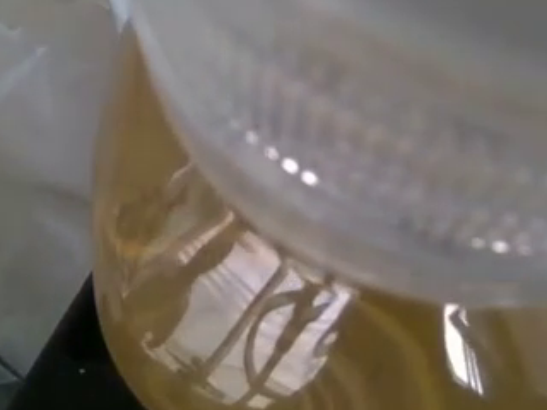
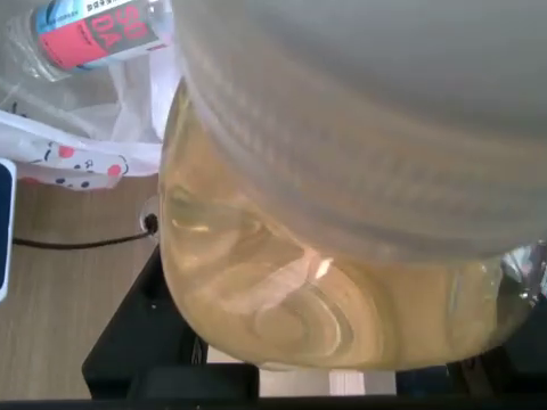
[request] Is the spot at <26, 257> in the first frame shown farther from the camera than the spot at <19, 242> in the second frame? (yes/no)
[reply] no
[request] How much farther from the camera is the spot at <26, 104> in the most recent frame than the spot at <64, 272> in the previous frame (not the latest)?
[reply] 14.9 centimetres
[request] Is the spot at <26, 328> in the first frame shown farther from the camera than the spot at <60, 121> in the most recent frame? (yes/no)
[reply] no
